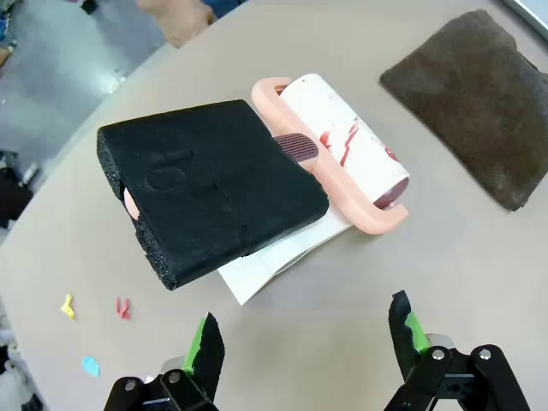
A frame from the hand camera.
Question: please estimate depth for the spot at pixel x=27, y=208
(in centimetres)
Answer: 30.9 centimetres.

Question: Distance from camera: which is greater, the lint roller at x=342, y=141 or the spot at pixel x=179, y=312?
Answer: The spot at pixel x=179, y=312.

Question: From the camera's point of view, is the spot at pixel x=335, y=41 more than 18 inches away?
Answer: No.

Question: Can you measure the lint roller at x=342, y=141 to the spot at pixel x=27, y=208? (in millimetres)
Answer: 379 millimetres.

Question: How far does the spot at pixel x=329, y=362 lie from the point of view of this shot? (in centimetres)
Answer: 22.2 centimetres.

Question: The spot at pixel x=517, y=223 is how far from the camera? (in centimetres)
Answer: 21.1 centimetres.

